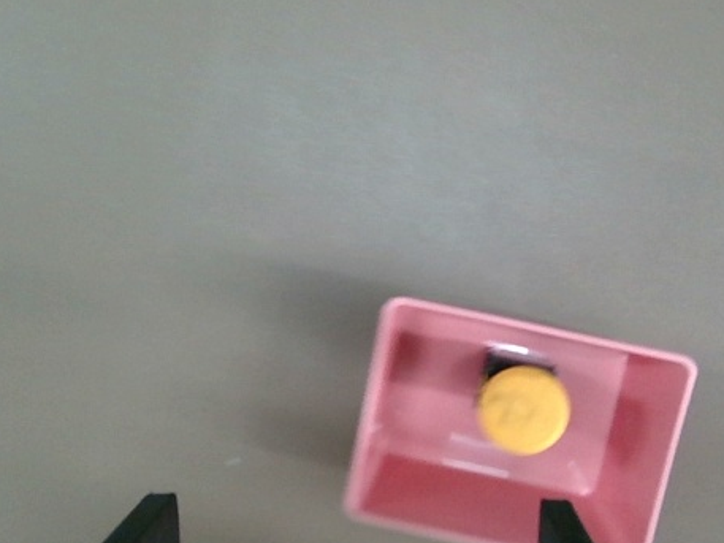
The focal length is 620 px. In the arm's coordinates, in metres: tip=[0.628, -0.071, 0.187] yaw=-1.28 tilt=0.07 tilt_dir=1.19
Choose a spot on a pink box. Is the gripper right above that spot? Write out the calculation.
Pink box: pixel (655, 455)
Going straight down, the gripper lands at: (402, 371)
Gap right in the picture ≈ 0.126 m
Gap up in the picture ≈ -0.032 m
Picture right, in the arm's axes = (cos(yaw), sin(yaw)) = (cos(-1.28), sin(-1.28)) = (0.287, -0.958)
Picture up, in the arm's axes = (-sin(yaw), cos(yaw)) = (0.958, 0.287)
Move = gap right × picture right + gap up × picture up = 0.126 × (0.287, -0.958) + (-0.032) × (0.958, 0.287) = (0.006, -0.130) m
Goal = tip + move = (0.628, -0.071) + (0.006, -0.130) = (0.634, -0.201) m
Distance to move = √(0.006² + (-0.130)²) = 0.130 m
Lined up (within 0.02 m)? 0.130 ≥ 0.02, so no
